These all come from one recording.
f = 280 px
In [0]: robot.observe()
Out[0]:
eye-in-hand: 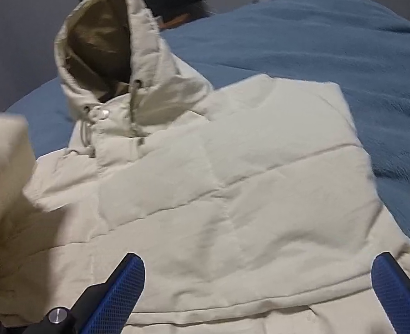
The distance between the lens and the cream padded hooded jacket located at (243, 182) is 24.1 centimeters.
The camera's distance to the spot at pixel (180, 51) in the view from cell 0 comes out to 64.6 centimeters.
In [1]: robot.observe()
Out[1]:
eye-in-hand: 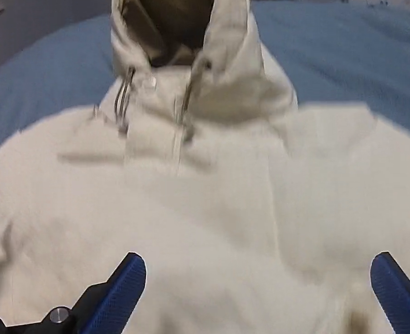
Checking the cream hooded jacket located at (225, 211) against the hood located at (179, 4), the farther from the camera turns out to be the hood.
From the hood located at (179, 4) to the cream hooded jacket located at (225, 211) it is 32.4 centimeters.
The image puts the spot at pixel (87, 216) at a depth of 26.2 centimeters.
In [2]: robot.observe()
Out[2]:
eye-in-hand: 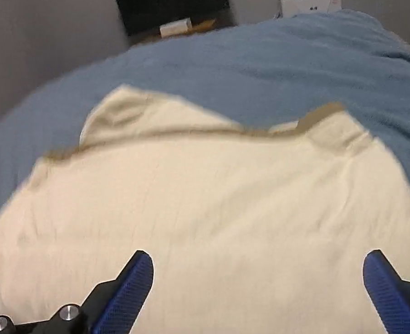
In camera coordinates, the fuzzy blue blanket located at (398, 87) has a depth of 38.6 centimeters.
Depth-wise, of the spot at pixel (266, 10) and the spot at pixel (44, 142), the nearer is the spot at pixel (44, 142).
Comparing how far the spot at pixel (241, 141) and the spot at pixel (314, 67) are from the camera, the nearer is the spot at pixel (241, 141).
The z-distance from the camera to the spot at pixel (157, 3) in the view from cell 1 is 36.9 centimeters.
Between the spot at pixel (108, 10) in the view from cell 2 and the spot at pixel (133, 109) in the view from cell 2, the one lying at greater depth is the spot at pixel (108, 10) in the view from cell 2.
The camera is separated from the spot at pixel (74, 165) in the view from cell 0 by 39.9 centimeters.
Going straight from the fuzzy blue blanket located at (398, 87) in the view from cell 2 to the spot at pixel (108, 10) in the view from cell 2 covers 209.6 centimeters.
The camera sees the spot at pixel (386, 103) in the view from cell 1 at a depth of 28.8 centimeters.
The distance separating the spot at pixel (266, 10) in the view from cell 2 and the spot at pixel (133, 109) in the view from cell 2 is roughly 161.9 centimeters.
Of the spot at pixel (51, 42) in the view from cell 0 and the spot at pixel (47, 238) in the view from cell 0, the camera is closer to the spot at pixel (47, 238) in the view from cell 0.
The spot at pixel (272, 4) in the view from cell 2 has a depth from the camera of 160.1 centimeters.
